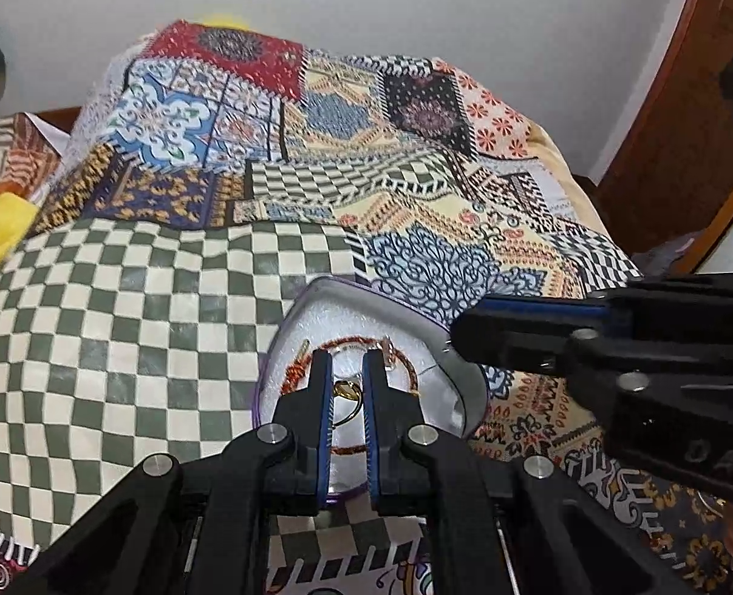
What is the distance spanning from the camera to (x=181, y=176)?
0.274m

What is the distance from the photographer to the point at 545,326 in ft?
0.336

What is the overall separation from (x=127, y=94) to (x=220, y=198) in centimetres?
18.9

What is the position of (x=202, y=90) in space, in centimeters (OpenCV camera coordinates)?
(-19.3, -24.2, 36.0)

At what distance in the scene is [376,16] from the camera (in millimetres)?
1035

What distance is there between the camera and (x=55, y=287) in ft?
0.463

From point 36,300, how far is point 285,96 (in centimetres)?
43.2

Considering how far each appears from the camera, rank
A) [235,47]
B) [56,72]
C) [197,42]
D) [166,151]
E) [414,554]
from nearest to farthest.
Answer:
1. [414,554]
2. [166,151]
3. [197,42]
4. [235,47]
5. [56,72]

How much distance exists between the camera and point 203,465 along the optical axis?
0.072m

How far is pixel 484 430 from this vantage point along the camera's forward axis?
17.0 centimetres

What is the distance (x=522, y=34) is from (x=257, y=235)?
159.3 cm

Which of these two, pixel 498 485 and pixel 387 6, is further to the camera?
pixel 387 6

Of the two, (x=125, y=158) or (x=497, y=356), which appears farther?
(x=125, y=158)

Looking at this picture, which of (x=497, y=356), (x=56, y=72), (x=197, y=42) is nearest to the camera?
(x=497, y=356)

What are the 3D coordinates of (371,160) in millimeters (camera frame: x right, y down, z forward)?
(7, -146, 381)

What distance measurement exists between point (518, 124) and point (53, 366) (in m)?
0.709

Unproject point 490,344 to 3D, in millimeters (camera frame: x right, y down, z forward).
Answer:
(37, 14, 106)

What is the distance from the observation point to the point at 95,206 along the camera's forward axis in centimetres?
21.4

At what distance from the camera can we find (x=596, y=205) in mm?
1860

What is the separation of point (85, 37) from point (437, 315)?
1423mm

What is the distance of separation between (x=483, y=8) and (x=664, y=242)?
1.348 metres

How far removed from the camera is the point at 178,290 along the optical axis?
172 mm
